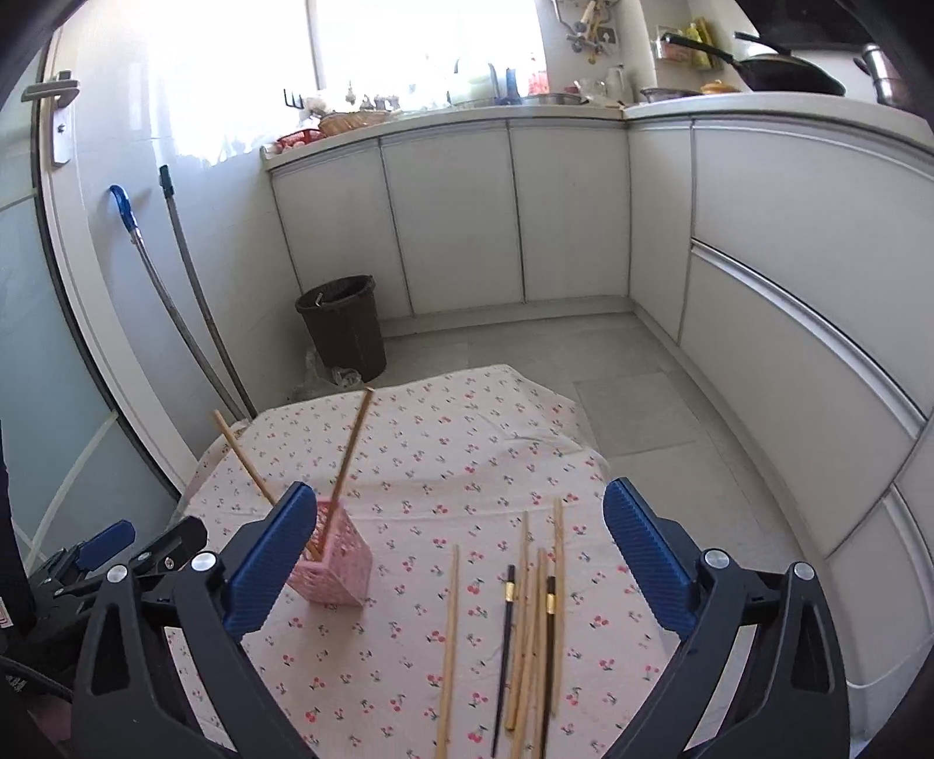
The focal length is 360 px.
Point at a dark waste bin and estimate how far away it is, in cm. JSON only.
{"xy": [338, 312], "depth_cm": 97.1}
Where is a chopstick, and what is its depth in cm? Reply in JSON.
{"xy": [455, 562], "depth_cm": 34.3}
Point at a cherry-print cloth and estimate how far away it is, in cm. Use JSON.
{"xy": [459, 452], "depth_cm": 46.8}
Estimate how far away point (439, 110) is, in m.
1.300
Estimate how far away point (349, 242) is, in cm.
112.4
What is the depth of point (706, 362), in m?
0.778
